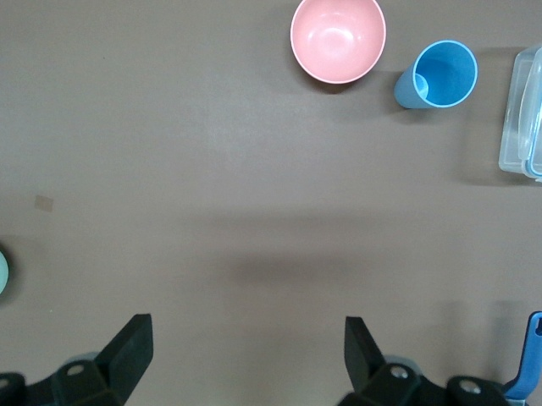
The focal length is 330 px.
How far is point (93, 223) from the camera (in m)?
0.56
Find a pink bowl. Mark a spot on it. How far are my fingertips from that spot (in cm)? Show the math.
Where the fingertips would meet: pixel (251, 323), depth ≈ 16.4 cm
Pink bowl: pixel (338, 38), depth ≈ 50.0 cm
Forward = object depth − fingertip depth = 50.0 − 16.4 = 33.6 cm
Right of the fingertips ≈ 11.1 cm
Down from the fingertips ≈ -31.5 cm
Straight-line distance = √(forward² + right² + down²) = √(33.6² + 11.1² + (-31.5)²) = 47.4 cm
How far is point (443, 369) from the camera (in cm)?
59.0
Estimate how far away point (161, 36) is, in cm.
51.4
